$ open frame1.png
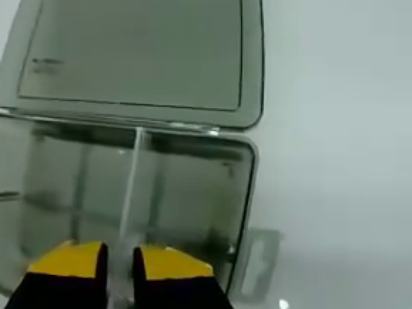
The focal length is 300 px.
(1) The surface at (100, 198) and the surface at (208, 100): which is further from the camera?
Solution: The surface at (100, 198)
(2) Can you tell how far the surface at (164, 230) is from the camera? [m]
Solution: 0.179m
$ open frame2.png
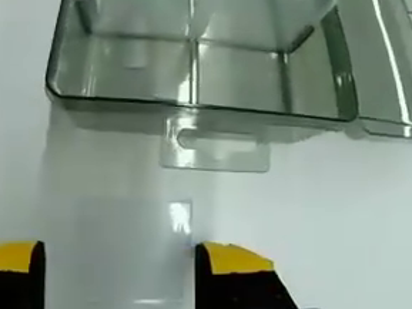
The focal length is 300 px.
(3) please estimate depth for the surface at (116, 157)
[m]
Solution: 0.131m
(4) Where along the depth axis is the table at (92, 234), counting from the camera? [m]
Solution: 0.123m
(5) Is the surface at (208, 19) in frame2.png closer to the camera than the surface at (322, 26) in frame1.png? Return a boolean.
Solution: True
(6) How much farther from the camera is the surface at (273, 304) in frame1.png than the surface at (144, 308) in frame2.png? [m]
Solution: 0.047m
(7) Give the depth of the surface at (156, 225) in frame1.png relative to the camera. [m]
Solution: 0.180m
